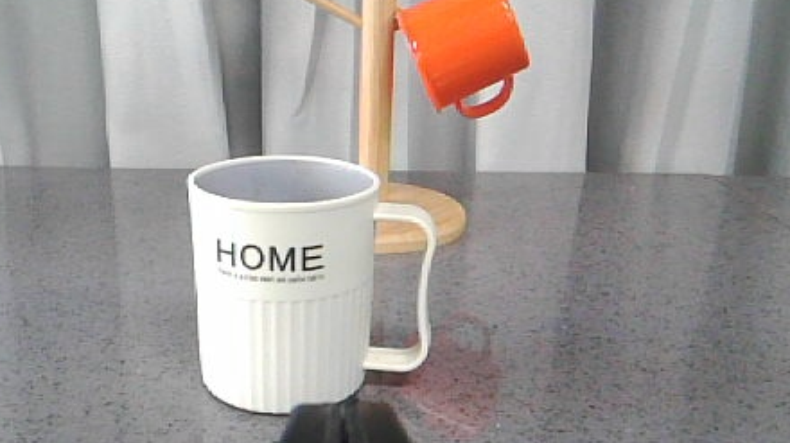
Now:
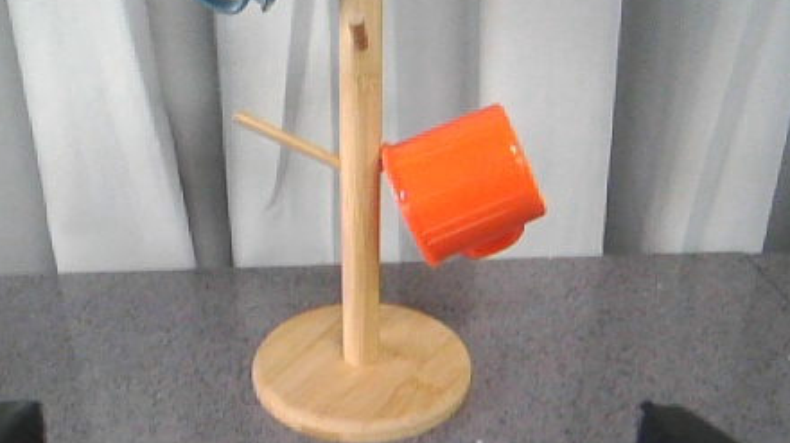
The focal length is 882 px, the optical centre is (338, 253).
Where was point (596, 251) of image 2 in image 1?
[580, 169]
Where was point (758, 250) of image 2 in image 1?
[721, 173]
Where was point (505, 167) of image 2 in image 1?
[497, 20]
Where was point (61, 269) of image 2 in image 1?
[114, 165]
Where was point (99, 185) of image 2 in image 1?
[153, 87]
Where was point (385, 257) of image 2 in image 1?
[395, 167]
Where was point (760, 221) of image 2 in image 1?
[722, 149]
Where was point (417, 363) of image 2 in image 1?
hidden
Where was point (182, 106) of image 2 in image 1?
[229, 33]
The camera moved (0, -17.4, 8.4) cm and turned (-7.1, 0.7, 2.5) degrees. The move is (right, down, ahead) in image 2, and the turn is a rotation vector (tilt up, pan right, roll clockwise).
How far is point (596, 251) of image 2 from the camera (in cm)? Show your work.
In image 1: (580, 169)
Lens distortion: small
Corrected for the turn = (580, 169) rotated by (7.1, -0.7, -2.5) degrees = (567, 47)
Parallax in y = 47 − 251 = -204 px
Pixels from centre = 47 − 253 = -206 px
Depth = (focal length × move down − pixels from centre × move ahead) ÷ parallax = (882 × (-17.4) − (-206) × 8.4) ÷ (-204) = (-15346.8 − (-1730.4)) ÷ (-204) = -13616.4 ÷ (-204) = 66.7 cm
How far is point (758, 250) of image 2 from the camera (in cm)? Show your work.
In image 1: (721, 173)
Lens distortion: small
Corrected for the turn = (721, 173) rotated by (7.1, -0.7, -2.5) degrees = (710, 45)
Parallax in y = 45 − 250 = -205 px
Pixels from centre = 45 − 253 = -208 px
Depth = (focal length × move down − pixels from centre × move ahead) ÷ parallax = (882 × (-17.4) − (-208) × 8.4) ÷ (-205) = (-15346.8 − (-1747.2)) ÷ (-205) = -13599.6 ÷ (-205) = 66.3 cm
